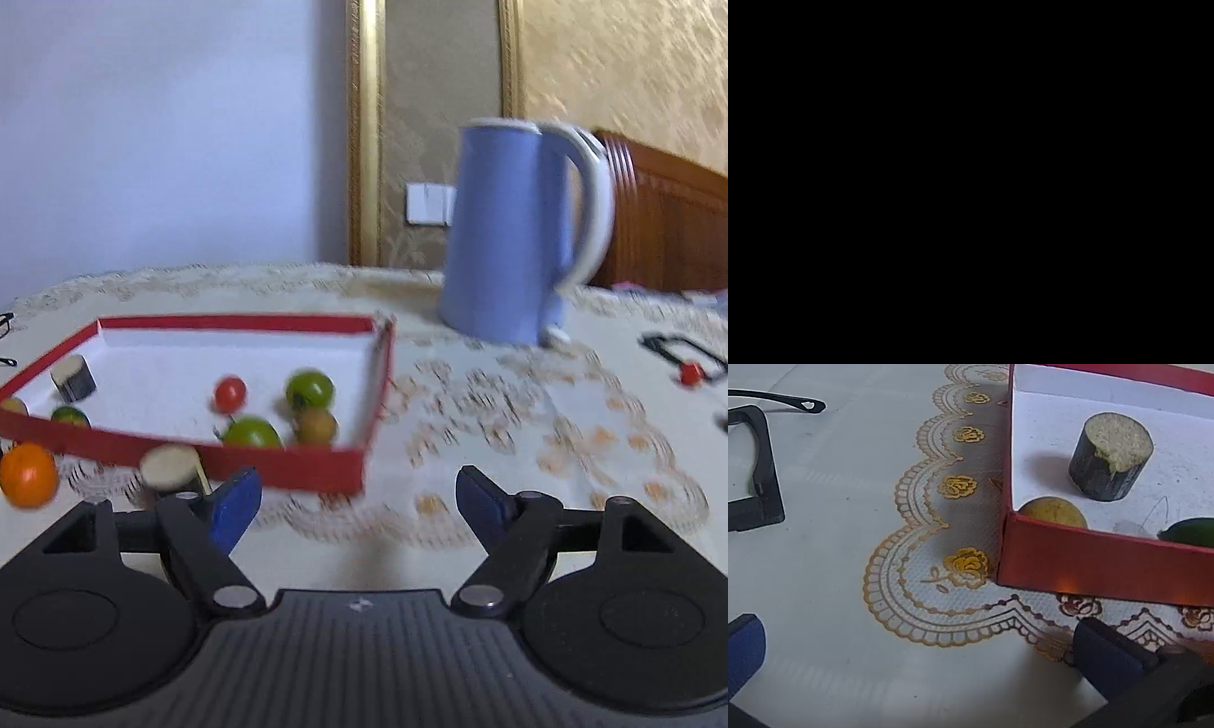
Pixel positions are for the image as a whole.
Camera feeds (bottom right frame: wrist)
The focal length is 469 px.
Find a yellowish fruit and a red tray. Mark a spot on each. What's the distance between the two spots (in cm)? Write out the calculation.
Yellowish fruit: pixel (1053, 511), depth ≈ 16.6 cm
Red tray: pixel (1184, 573), depth ≈ 15.0 cm
Difference in the image plane ≈ 5.3 cm
Depth difference = 16.6 - 15.0 = 1.6 cm
Total distance = √(difference in the image plane² + depth difference²) = √(5.3² + 1.6²) = 5.5 cm
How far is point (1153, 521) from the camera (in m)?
0.202
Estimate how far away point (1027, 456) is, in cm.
24.3
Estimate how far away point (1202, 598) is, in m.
0.157
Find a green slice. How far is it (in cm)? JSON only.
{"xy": [1209, 536], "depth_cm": 15.8}
